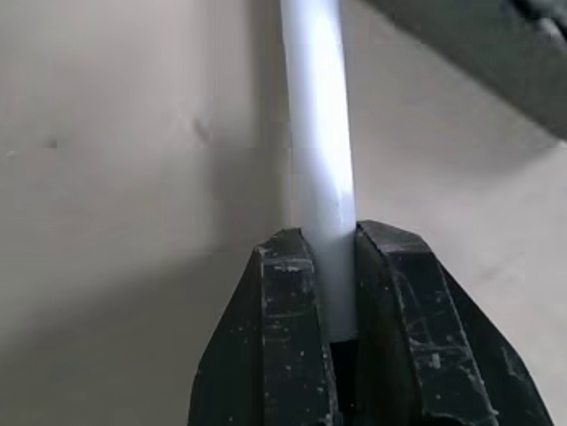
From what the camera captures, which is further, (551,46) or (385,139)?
(385,139)

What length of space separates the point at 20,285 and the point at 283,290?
0.052 meters

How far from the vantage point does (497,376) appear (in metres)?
0.067

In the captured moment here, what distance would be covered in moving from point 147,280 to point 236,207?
0.020 metres

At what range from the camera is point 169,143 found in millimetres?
110

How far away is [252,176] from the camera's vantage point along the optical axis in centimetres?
11.2

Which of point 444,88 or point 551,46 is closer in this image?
point 551,46

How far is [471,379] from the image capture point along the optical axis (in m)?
0.066

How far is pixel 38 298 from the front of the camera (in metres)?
0.106

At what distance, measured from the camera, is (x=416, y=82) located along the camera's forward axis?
0.118 metres

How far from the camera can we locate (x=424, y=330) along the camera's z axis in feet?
0.231

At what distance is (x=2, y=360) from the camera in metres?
0.105

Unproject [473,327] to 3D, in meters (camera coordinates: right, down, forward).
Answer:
(0.021, 0.013, 0.072)

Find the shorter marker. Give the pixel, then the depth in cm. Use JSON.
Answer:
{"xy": [314, 109], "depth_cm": 9.6}

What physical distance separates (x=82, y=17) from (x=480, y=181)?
0.078 m

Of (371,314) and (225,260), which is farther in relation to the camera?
(225,260)

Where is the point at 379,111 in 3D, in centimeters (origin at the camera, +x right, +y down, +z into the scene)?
(1.7, -1.9, 11.7)

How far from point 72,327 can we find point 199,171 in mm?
34
